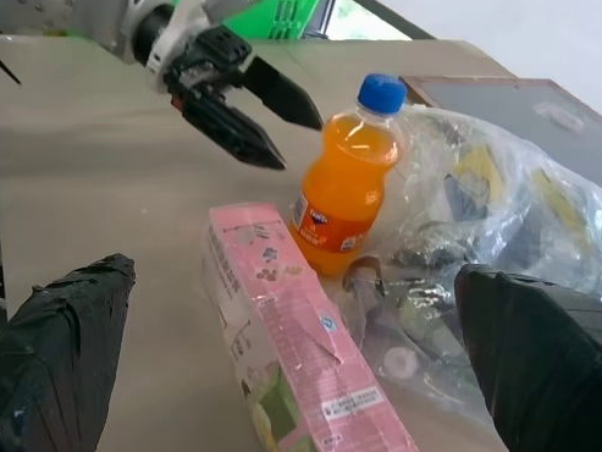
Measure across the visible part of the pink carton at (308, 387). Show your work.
Real span ≈ 6.8 cm
Edge pixels: (253, 420), (363, 356)
Apparent span = √((363 - 253)² + (420 - 356)²) = 127 px
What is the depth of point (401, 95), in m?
0.286
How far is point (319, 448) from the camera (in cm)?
21.9
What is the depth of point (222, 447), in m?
0.264
